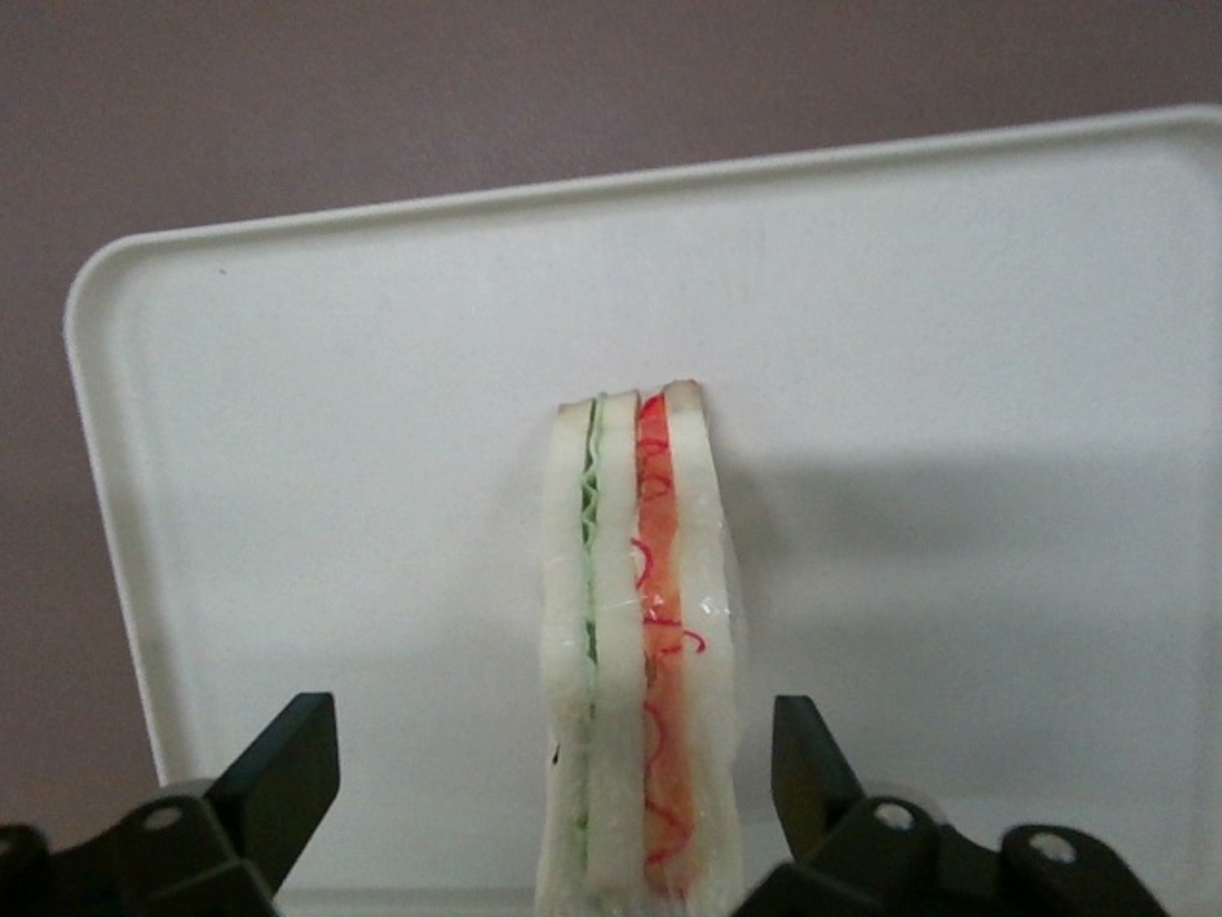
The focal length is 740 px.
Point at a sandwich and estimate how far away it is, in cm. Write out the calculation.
Pixel: (638, 652)
Edges: (539, 648), (736, 648)
Size in the image = 736 - 539 = 197 px
True size ~ 5.0 cm
Distance = focal length * true size / size in the image = 740 * 5.0 / 197 = 18.8 cm
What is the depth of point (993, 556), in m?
0.24
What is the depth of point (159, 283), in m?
0.25
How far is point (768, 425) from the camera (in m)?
0.24
